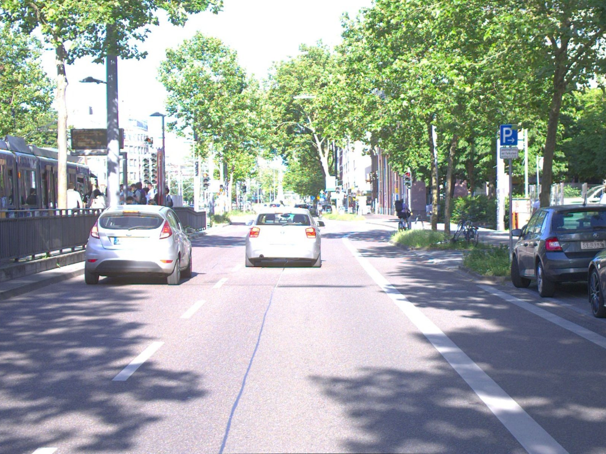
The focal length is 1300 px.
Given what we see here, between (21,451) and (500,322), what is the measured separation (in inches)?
381

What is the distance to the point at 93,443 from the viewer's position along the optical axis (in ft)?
27.3

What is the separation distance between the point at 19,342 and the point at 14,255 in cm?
861

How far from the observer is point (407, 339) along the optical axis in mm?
14884

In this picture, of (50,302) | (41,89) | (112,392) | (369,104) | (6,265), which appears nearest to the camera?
(112,392)

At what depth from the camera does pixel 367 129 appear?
49577 millimetres

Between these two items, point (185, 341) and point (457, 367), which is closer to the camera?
point (457, 367)

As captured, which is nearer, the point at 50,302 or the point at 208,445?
the point at 208,445

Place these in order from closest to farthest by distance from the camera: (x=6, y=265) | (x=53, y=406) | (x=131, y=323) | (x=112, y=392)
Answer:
(x=53, y=406) < (x=112, y=392) < (x=131, y=323) < (x=6, y=265)

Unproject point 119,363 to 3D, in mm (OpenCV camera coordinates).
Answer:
(-1719, 1278, 12221)

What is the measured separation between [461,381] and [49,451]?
439cm

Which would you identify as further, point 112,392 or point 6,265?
point 6,265

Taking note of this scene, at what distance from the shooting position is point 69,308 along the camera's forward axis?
1834 centimetres

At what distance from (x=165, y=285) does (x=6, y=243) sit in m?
2.98

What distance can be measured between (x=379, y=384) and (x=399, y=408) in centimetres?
147

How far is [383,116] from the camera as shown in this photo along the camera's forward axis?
149 feet

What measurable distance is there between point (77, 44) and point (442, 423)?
83.4ft

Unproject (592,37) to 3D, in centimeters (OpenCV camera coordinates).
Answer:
(592, -385, 2646)

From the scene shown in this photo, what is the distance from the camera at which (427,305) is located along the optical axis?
63.5ft

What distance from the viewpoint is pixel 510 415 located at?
9446 mm

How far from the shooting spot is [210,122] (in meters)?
76.1

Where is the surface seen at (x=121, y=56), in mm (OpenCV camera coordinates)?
(-5241, -4893, 37533)

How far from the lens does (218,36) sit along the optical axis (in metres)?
77.3
